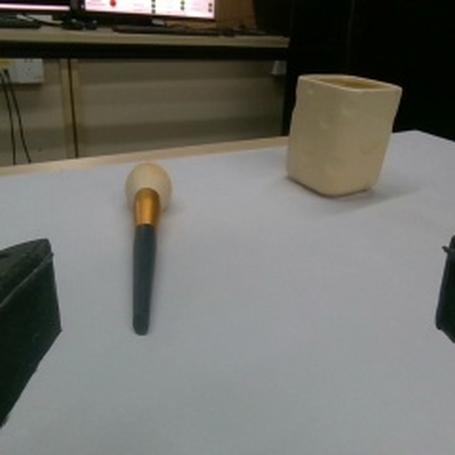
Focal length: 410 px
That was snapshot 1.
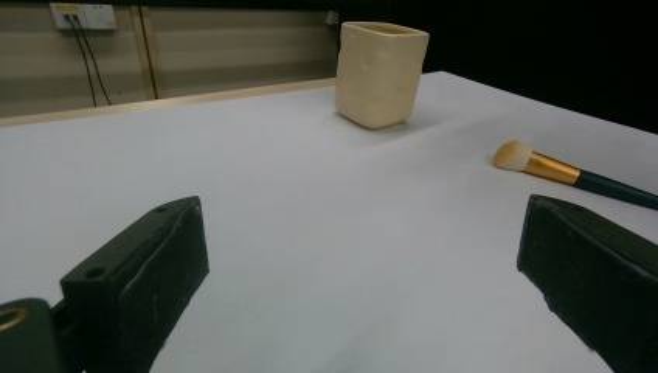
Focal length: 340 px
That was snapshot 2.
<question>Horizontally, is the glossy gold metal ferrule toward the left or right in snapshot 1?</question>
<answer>left</answer>
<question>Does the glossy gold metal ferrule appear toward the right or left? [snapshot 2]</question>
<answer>right</answer>
